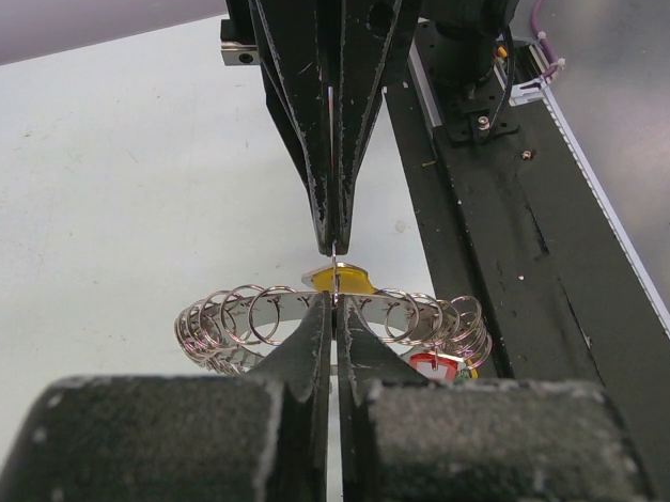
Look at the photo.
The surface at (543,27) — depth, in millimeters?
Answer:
About 490 mm.
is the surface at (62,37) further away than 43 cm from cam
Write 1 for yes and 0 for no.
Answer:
1
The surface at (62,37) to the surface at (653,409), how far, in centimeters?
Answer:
About 90.4 cm.
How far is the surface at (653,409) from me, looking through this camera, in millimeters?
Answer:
About 283 mm.
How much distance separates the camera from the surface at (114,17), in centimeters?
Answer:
About 66.6 cm.
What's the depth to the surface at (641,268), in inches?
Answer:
About 13.2 in.
